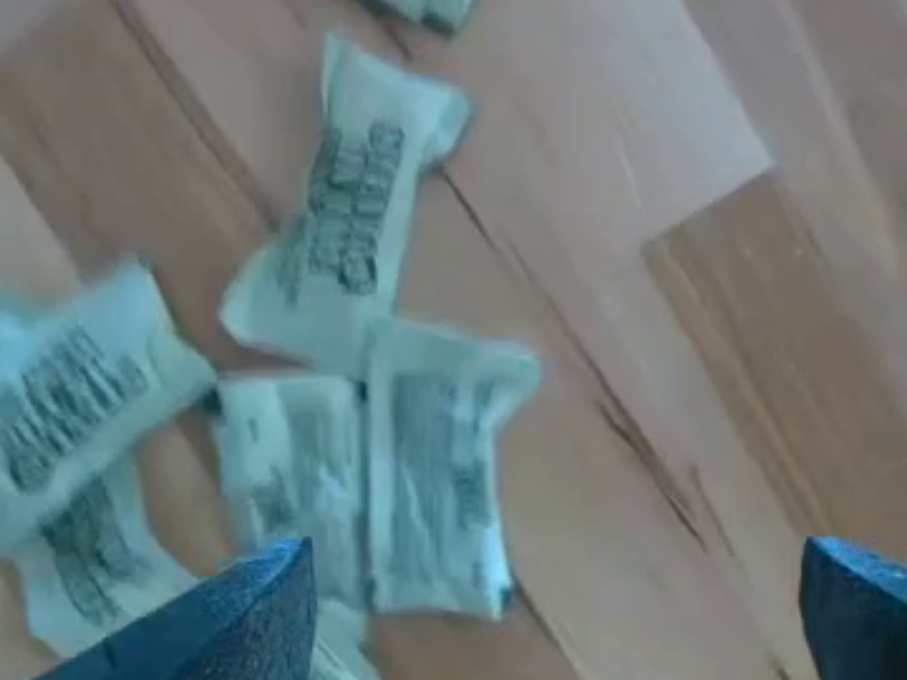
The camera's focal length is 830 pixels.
1. Pick the one farther from the gripper's fingertips: the cream packet at (71, 389) or the white packet at (313, 288)?
The cream packet
2. To reach the pale packet at (285, 416), which way would the cream packet at (71, 389) need to slide across the image, right or left?
Right
3. To bring the pale packet at (285, 416) over to the white packet at (313, 288), does the robot need to move it down or up in the image?
Up
